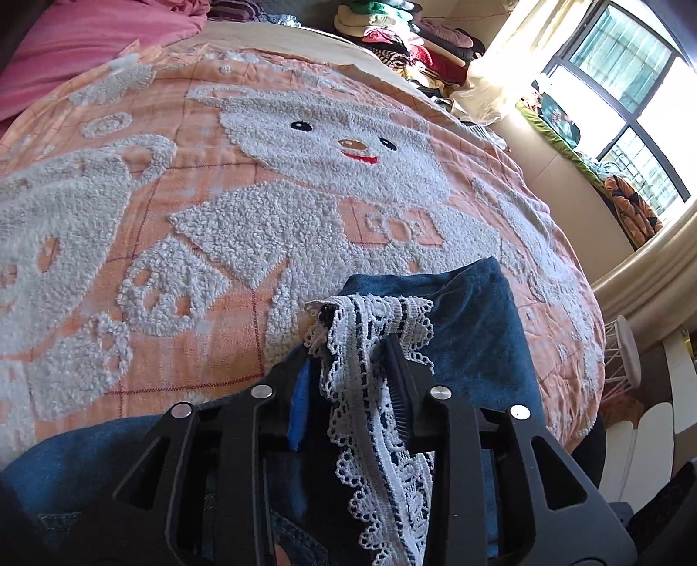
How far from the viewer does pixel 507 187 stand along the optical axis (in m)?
0.395

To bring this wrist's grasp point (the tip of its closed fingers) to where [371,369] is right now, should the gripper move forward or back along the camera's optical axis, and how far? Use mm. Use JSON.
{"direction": "back", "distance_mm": 25}

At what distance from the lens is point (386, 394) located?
10.4 cm

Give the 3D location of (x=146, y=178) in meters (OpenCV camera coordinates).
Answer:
(-0.147, -0.073, 0.146)

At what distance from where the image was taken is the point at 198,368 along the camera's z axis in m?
0.108

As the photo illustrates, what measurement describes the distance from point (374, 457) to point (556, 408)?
0.227 metres

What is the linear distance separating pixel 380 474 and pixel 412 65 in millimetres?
1835

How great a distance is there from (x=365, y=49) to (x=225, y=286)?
163.9 centimetres

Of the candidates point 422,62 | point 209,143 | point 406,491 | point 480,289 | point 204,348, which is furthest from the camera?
point 422,62

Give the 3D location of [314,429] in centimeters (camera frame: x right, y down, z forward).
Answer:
(-1.4, 6.3, 9.8)

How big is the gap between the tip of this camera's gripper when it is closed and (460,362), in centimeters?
6.5

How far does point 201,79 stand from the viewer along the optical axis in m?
0.256

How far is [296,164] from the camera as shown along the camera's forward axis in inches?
8.23

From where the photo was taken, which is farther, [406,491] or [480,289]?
[480,289]

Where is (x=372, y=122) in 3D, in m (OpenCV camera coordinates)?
(0.033, -0.207, 0.313)

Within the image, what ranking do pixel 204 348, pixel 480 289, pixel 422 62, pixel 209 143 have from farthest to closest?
pixel 422 62, pixel 209 143, pixel 480 289, pixel 204 348

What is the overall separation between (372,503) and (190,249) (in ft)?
0.527

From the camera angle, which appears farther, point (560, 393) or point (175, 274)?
point (560, 393)

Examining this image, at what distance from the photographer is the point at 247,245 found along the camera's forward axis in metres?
0.155

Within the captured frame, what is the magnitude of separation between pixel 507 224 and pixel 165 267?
1.269ft

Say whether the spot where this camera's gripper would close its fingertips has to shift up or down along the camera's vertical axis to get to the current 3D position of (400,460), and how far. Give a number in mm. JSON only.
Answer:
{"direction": "down", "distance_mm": 44}

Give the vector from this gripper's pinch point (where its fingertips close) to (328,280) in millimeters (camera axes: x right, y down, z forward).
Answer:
(-11, -33, 34)

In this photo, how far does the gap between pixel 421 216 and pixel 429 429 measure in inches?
8.59

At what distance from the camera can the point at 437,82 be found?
1354mm

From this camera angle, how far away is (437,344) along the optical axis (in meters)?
0.137

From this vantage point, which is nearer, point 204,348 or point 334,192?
point 204,348

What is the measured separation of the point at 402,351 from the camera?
0.098m
